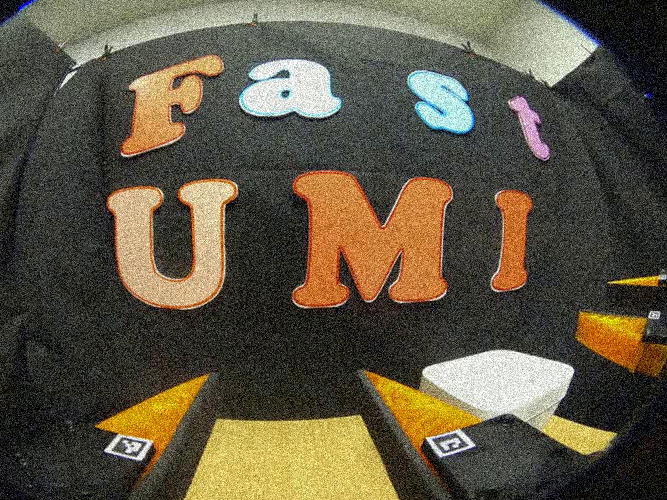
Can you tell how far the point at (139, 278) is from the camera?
Roughly 0.487 meters
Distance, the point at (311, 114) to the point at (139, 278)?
Roughly 0.568 meters
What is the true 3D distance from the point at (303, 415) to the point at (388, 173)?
Roughly 0.676 meters
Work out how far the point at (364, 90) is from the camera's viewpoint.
Roughly 0.566 meters
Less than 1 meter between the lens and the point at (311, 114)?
Yes
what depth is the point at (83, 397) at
Roughly 0.362 meters
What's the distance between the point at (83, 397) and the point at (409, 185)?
Roughly 1.003 meters
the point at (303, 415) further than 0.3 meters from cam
Yes
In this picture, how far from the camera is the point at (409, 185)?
Roughly 0.587 meters
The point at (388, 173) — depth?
Roughly 0.582 meters
